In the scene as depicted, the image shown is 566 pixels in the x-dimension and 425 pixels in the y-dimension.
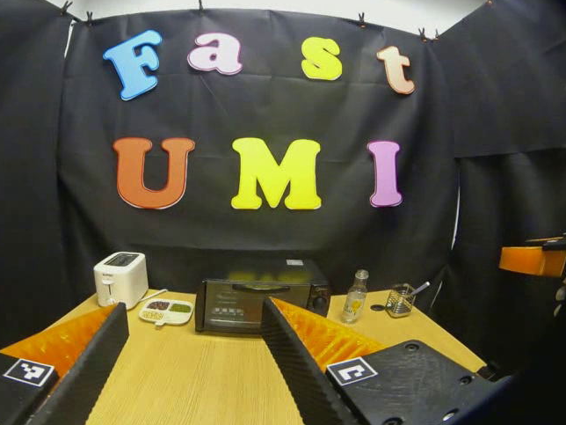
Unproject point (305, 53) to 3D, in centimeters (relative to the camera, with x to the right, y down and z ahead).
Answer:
(13.9, -71.3, 97.6)

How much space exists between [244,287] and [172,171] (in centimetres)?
55.5

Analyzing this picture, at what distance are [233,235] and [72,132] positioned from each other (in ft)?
2.424

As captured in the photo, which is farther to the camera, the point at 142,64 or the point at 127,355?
the point at 142,64

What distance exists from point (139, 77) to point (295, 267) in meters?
0.947

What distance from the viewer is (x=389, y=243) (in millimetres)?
1091

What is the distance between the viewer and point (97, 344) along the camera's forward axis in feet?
0.278

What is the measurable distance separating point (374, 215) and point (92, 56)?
1.356 m

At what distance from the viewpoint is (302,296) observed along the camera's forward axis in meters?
0.646

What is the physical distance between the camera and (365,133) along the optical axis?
41.07 inches

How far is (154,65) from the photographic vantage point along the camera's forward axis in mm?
862

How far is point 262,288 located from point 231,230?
39.1 centimetres

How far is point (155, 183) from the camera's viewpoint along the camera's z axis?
90.9 cm

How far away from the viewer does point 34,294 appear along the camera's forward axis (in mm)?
668

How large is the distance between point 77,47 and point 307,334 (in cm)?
132.9

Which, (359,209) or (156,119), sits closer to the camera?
(156,119)

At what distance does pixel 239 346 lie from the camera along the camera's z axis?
2.040 feet

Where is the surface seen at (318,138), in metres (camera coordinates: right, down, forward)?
(0.145, -0.306, 1.023)

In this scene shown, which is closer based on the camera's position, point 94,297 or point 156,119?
point 94,297

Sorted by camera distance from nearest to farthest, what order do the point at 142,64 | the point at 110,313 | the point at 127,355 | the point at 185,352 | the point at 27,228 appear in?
the point at 110,313, the point at 127,355, the point at 185,352, the point at 27,228, the point at 142,64

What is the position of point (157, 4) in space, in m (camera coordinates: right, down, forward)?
(-0.484, -1.081, 0.851)

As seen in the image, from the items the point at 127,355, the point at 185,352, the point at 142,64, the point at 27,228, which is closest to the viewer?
the point at 127,355

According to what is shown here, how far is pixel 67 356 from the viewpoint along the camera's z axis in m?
0.070
